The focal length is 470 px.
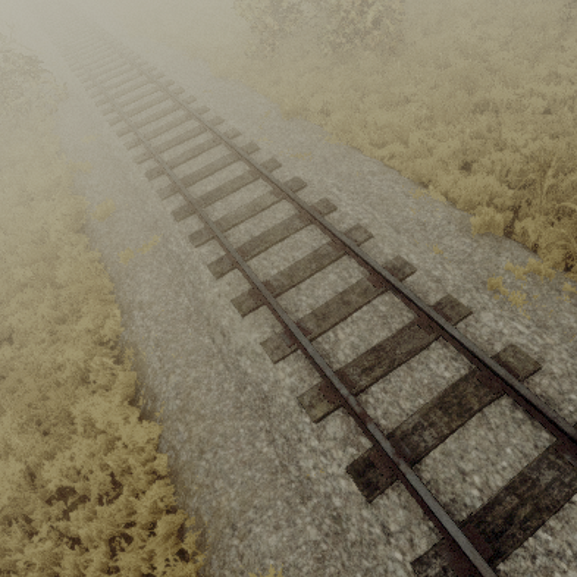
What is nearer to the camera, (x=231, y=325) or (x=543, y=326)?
(x=543, y=326)

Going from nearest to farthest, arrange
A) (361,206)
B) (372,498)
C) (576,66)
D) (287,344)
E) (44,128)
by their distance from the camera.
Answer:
(372,498) < (287,344) < (361,206) < (576,66) < (44,128)

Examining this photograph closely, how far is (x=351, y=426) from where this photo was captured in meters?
5.73

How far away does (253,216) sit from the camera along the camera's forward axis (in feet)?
28.9

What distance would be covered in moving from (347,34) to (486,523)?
1269 cm

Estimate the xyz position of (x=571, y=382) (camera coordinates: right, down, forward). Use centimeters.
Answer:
(314, 100, 543)

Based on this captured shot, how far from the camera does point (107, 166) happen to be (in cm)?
1201

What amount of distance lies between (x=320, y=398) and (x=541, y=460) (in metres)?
2.38

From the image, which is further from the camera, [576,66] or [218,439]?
[576,66]

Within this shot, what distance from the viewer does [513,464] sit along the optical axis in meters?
5.06

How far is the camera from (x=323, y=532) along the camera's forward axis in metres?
5.23

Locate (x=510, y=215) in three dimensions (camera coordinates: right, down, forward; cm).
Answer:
(343, -117, 723)

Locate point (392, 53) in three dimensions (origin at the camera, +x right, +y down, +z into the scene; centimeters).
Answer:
(297, -672, 1265)

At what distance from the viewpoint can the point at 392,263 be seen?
712 cm

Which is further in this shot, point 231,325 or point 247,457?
point 231,325

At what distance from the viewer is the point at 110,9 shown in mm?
26691

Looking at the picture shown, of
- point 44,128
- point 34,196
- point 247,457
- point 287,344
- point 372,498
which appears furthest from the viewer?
point 44,128

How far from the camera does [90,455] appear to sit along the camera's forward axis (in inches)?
270

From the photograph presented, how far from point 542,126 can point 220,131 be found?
7218 mm

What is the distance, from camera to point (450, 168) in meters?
8.10

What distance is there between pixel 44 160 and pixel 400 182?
10.8 meters

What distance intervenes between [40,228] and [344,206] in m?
7.61
